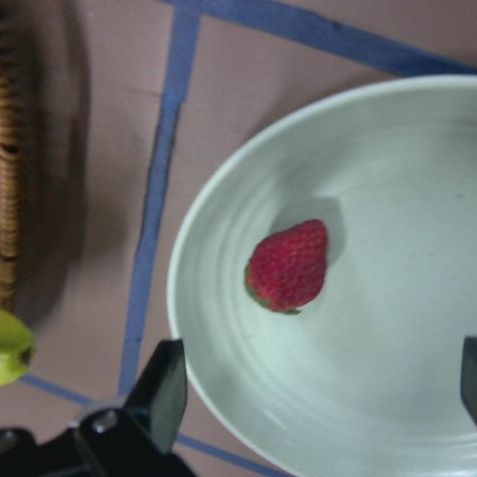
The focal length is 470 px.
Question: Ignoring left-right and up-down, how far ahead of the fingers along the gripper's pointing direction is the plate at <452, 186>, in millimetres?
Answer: 12 millimetres

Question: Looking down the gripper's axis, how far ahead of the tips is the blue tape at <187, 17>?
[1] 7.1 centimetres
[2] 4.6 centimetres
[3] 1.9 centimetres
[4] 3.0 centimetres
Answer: 3

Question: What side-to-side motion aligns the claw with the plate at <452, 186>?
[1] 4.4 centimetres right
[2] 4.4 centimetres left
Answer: 1

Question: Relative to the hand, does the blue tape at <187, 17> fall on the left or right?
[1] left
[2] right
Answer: 1

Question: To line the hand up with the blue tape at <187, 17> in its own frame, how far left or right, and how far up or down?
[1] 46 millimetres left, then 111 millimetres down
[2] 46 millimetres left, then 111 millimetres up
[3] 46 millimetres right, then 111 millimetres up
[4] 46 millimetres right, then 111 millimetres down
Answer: 2

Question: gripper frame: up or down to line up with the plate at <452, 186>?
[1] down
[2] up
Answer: 2

